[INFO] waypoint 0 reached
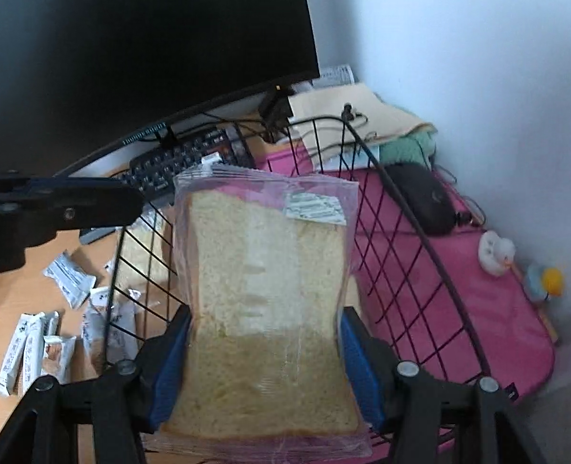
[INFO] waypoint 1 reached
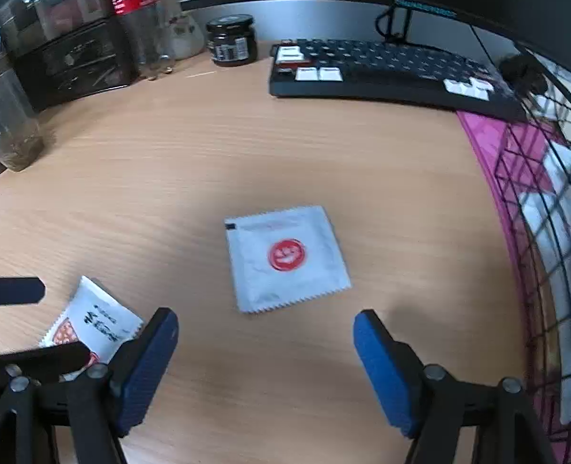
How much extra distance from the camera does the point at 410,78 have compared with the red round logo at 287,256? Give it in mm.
92

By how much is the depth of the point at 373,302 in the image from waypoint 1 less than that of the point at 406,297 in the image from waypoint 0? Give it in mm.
109

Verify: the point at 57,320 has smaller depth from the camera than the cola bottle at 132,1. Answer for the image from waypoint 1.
yes

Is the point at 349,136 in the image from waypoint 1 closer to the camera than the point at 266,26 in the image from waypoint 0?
yes

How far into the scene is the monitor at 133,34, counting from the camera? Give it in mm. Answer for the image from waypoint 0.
275

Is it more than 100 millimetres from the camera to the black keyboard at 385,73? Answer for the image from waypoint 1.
yes

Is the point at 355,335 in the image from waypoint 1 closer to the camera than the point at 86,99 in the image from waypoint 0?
yes

